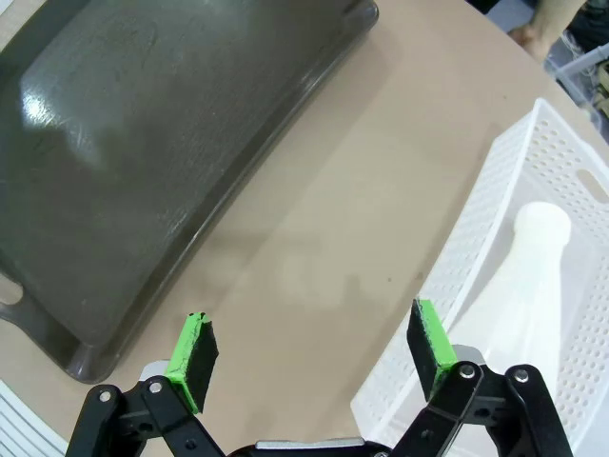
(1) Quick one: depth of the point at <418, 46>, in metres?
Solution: 0.28 m.
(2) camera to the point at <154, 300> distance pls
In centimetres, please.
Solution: 23 cm.
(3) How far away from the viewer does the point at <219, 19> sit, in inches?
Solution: 10 in.
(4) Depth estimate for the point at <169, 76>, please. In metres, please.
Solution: 0.24 m.
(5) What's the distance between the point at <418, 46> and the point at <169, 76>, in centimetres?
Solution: 22 cm.
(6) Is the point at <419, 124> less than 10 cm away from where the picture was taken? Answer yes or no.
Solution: No.
